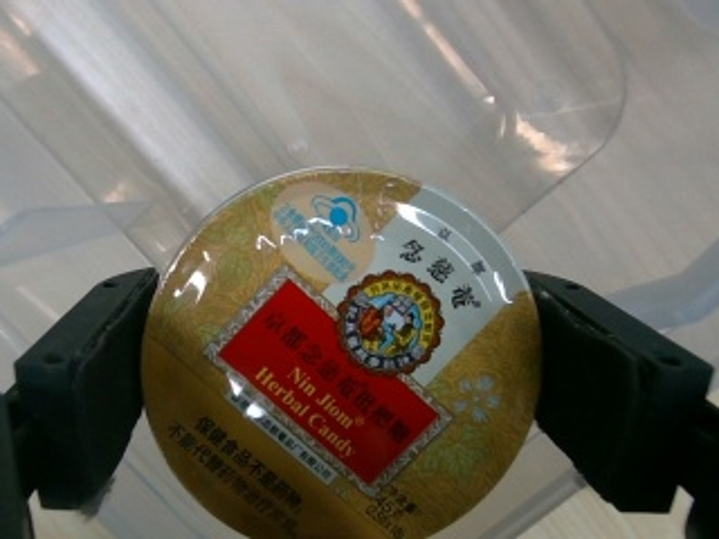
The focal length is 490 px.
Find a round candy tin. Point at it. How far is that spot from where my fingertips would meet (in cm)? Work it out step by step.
Where the fingertips would meet: at (329, 297), depth ≈ 11.2 cm
Round candy tin: at (342, 340), depth ≈ 7.1 cm
Forward = object depth - fingertip depth = 7.1 - 11.2 = -4.1 cm
Right of the fingertips ≈ -0.1 cm
Down from the fingertips ≈ 0.4 cm
Total distance = √(forward² + right² + down²) = √((-4.1)² + (-0.1)² + 0.4²) = 4.1 cm
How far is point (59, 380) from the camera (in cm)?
6.1
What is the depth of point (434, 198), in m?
0.070
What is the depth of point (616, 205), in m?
0.180
